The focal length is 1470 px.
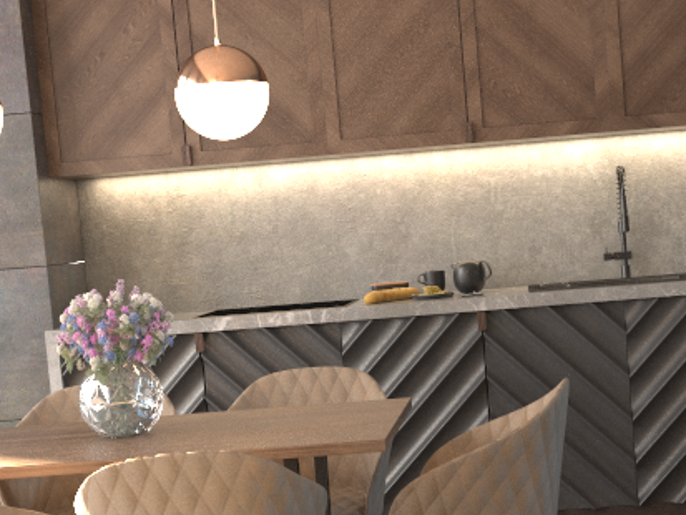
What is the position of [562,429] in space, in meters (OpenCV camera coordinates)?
(0.55, 0.43, 3.61)

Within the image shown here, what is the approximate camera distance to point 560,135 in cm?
578

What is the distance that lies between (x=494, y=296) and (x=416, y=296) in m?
0.35

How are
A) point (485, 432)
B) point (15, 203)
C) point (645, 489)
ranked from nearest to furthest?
1. point (485, 432)
2. point (645, 489)
3. point (15, 203)

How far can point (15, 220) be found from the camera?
5.93 metres

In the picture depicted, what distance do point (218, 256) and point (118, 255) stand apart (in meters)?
0.43

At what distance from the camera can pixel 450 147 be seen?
6.02 meters

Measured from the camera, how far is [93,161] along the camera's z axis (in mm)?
6020

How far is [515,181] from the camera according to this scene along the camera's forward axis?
6.16 m

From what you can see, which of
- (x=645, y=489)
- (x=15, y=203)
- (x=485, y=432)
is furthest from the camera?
(x=15, y=203)

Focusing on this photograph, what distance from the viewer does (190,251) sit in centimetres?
634

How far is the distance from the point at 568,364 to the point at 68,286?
2095mm

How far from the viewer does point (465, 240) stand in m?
6.19

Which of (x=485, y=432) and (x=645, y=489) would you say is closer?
(x=485, y=432)

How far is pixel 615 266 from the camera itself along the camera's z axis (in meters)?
6.12

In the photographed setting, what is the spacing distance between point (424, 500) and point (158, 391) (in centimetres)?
80

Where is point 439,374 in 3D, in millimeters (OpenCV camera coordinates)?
(373, 453, 5654)

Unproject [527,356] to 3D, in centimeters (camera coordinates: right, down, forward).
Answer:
(71, 38, 561)

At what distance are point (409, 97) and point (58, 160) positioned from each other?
1431 millimetres

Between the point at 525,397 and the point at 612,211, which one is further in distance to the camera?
the point at 612,211

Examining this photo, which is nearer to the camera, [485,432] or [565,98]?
[485,432]

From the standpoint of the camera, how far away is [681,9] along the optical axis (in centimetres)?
571

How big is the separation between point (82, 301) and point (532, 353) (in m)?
2.26
